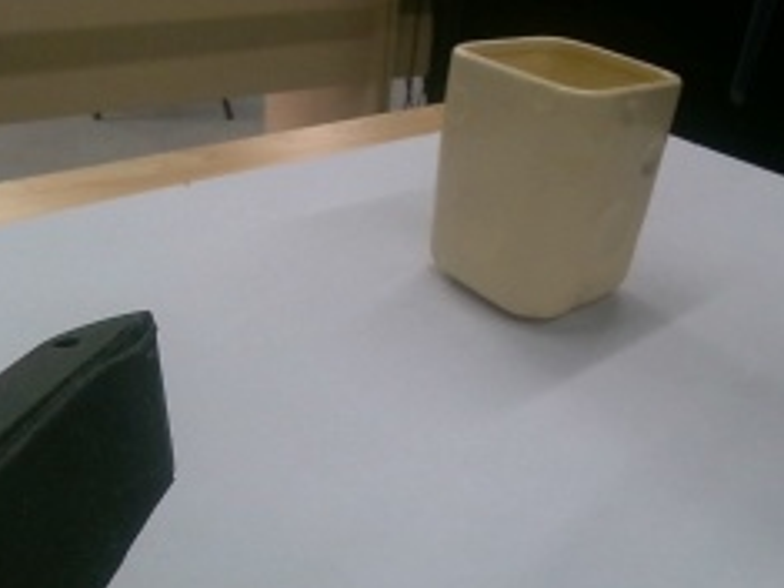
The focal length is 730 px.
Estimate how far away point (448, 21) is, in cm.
154.1
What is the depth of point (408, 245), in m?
0.397
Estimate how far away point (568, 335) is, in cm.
34.1
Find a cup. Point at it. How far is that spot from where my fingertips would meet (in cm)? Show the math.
Where the fingertips would meet: at (515, 344), depth: about 11.2 cm
Cup: at (562, 108), depth: about 28.4 cm
Forward = object depth - fingertip depth = 28.4 - 11.2 = 17.2 cm
Right of the fingertips: about 3.4 cm
Down from the fingertips: about -8.9 cm
Total distance = sqrt(forward^2 + right^2 + down^2) = sqrt(17.2^2 + 3.4^2 + (-8.9)^2) = 19.7 cm
